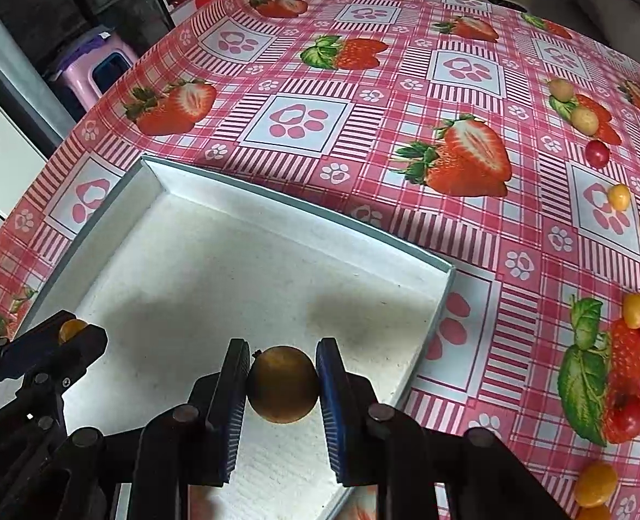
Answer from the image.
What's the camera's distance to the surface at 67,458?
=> 4.7 centimetres
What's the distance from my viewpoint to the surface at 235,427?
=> 7.8 centimetres
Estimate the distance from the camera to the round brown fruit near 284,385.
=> 10.1 centimetres
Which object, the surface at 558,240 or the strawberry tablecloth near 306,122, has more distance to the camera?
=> The strawberry tablecloth near 306,122
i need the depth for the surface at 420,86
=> 25.6 centimetres
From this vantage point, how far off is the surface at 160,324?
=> 17.5 centimetres
